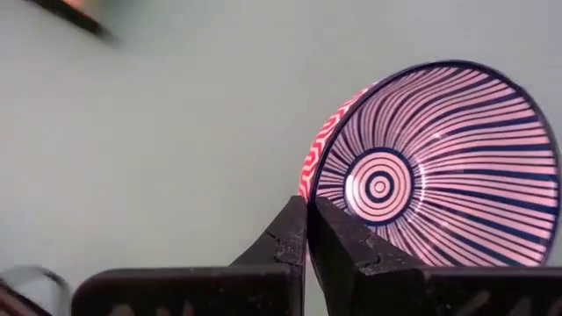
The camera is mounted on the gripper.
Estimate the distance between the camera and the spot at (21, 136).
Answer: Around 24.0 centimeters.
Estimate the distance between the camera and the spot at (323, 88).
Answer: Around 21.9 centimeters.
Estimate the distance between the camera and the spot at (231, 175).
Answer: Around 22.4 centimeters.
